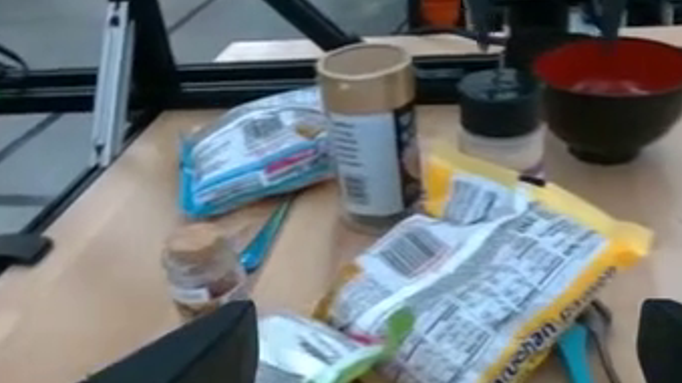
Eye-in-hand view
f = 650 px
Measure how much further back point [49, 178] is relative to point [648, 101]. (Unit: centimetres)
207 centimeters.
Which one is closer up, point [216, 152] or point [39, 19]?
Point [216, 152].
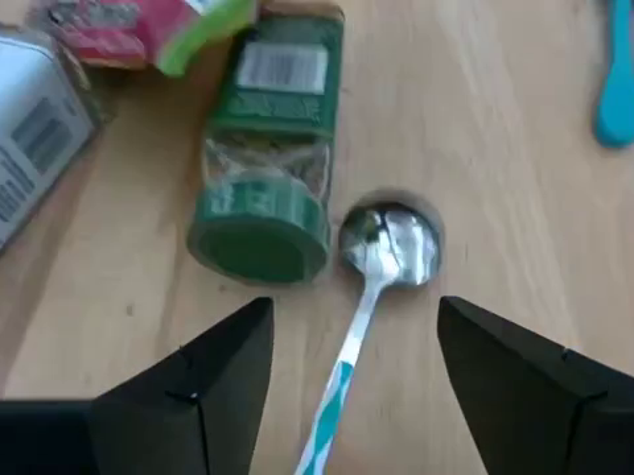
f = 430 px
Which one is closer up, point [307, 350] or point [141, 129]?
Point [307, 350].
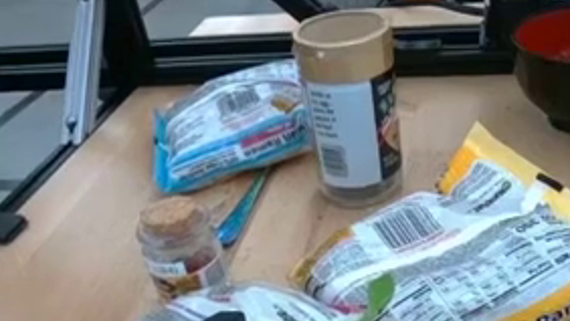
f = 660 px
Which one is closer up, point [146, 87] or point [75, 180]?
Point [75, 180].
